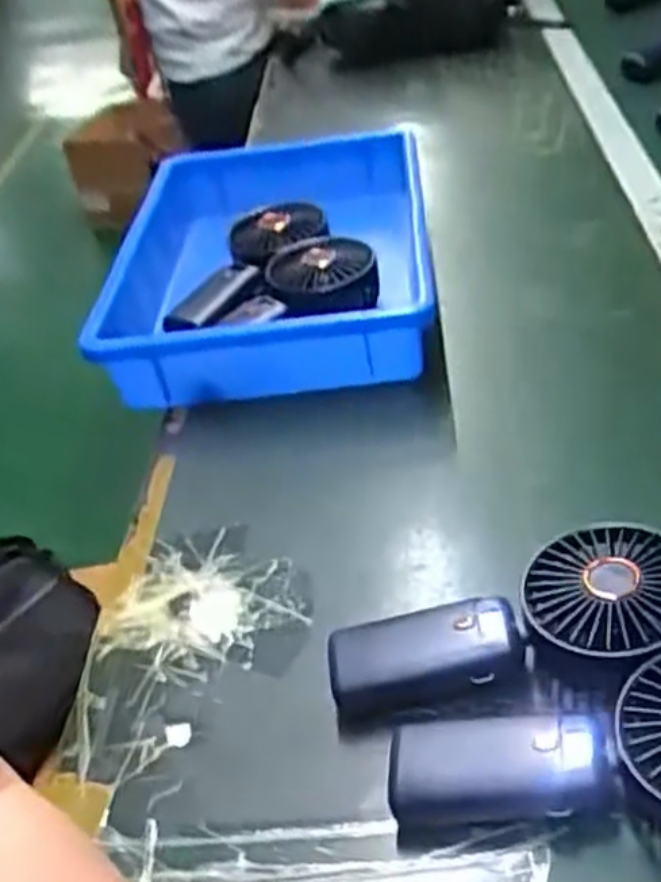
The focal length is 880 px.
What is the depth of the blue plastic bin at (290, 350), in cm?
73.3
